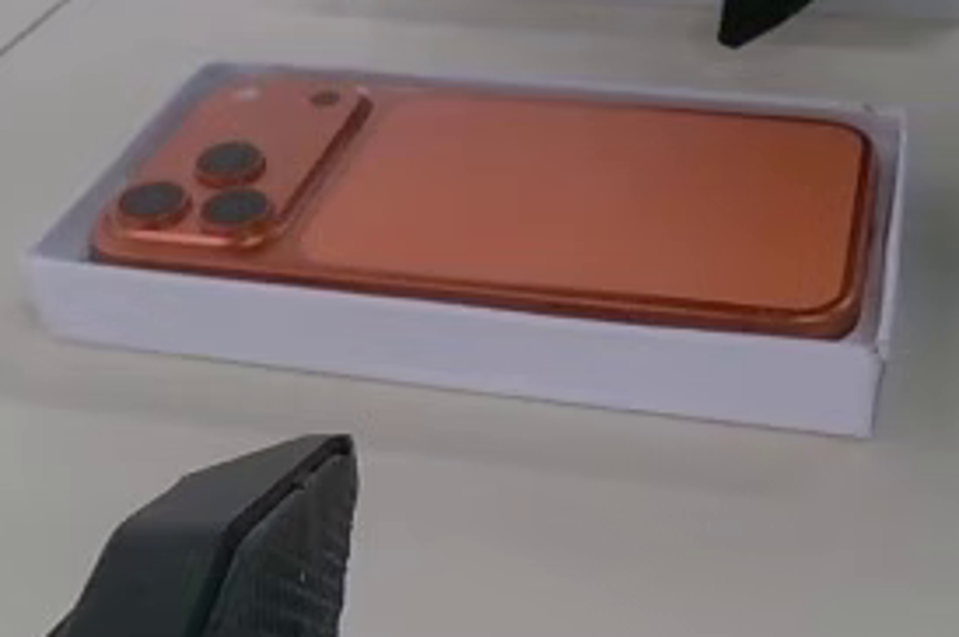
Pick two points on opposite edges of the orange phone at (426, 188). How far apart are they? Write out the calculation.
True span: about 15.9 cm
Endpoints: (150, 160), (870, 235)
Span in the image = sqrt((870 - 150)^2 + (235 - 160)^2) = 724 px
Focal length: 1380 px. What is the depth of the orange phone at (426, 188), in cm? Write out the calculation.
Depth = focal length * true span / span in the image = 1380 * 15.9 / 724 = 30.3 cm
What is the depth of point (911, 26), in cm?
38.5
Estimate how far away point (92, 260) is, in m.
0.293
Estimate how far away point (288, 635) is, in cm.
8.4
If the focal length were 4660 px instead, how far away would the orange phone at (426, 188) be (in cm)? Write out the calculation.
Depth = focal length * true span / span in the image = 4660 * 15.9 / 724 = 102.3 cm
